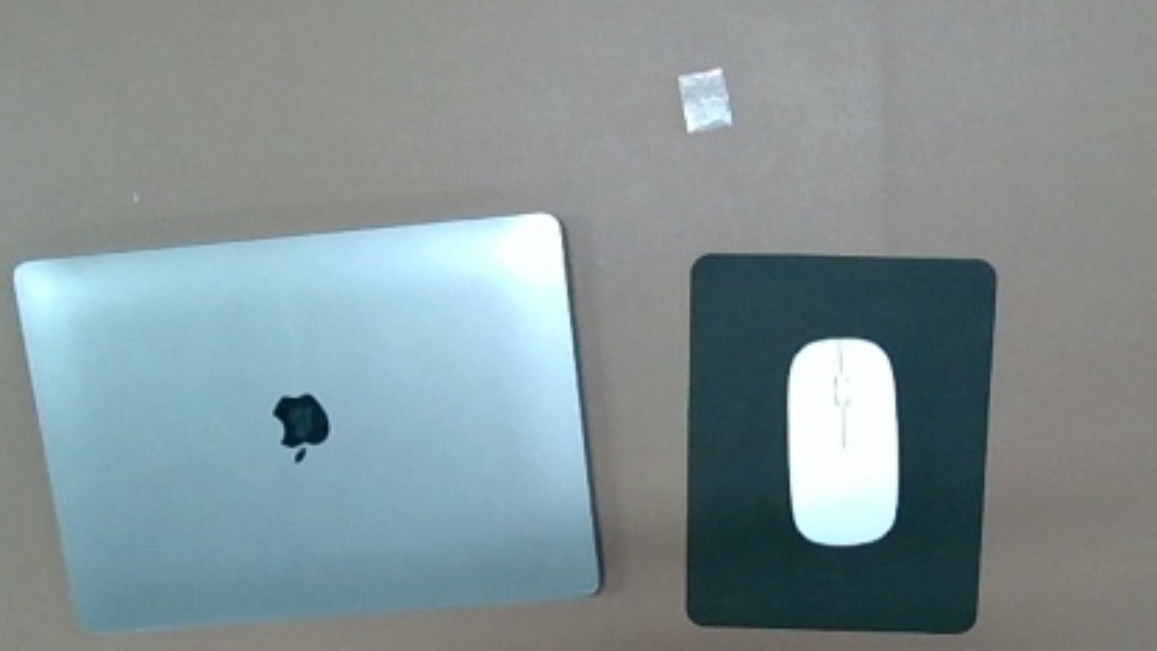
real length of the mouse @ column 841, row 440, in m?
0.114
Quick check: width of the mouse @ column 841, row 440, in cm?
5.9
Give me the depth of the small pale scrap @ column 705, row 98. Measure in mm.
568
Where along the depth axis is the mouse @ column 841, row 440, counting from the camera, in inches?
23.4
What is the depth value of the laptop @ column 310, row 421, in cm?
59.2
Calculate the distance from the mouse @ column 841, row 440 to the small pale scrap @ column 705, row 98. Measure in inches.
7.7
